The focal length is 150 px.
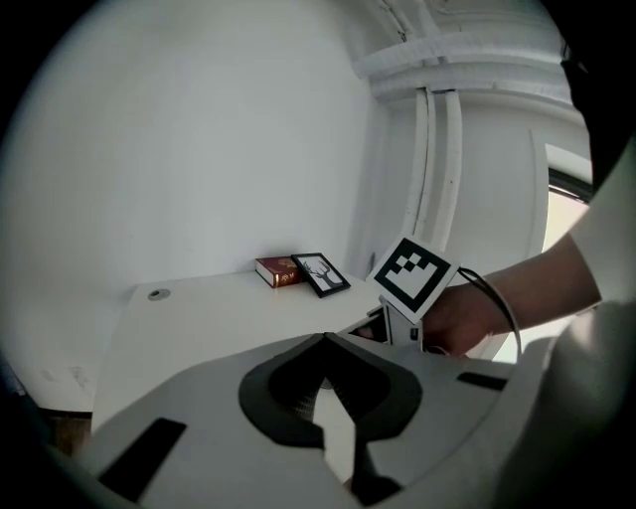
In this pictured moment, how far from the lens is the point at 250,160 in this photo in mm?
438

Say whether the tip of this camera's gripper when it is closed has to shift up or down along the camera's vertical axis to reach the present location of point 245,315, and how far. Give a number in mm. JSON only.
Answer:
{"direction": "down", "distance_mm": 88}

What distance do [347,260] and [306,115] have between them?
2.726ft

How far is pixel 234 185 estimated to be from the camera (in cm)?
42.8

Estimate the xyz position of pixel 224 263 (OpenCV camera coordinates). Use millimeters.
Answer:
(-342, 31, 476)

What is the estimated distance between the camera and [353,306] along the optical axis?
429 millimetres

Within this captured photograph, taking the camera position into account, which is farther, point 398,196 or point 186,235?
point 398,196

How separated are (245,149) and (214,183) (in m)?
0.157

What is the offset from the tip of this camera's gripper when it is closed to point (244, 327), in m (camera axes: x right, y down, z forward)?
(-0.170, 0.101, 0.173)

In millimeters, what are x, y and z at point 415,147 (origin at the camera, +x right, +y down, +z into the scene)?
(555, -632, 679)

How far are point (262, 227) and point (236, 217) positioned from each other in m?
0.107

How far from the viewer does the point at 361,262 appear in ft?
3.661

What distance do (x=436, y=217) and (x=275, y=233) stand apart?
807 mm

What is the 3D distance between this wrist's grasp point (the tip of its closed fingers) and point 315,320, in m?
0.261

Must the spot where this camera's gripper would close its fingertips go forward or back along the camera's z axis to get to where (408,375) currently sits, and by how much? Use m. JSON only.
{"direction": "back", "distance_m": 0.063}

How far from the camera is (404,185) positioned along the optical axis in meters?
0.932

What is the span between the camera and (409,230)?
30.53 inches

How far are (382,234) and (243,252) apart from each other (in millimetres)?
968

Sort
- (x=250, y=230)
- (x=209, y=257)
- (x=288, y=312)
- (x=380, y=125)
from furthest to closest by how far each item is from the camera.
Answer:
(x=380, y=125) > (x=250, y=230) > (x=209, y=257) > (x=288, y=312)

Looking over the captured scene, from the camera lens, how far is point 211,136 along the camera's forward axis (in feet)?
1.073

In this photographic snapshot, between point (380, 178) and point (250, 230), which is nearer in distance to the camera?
point (250, 230)

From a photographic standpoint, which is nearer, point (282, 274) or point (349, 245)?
point (282, 274)

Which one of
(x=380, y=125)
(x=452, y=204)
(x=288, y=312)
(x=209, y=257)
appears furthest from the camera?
(x=380, y=125)

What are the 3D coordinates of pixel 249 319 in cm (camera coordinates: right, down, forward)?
(-16.1, 14.7, 30.7)

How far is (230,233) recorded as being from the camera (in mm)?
464

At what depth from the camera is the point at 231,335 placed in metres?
0.253

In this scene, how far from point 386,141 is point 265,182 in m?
1.018
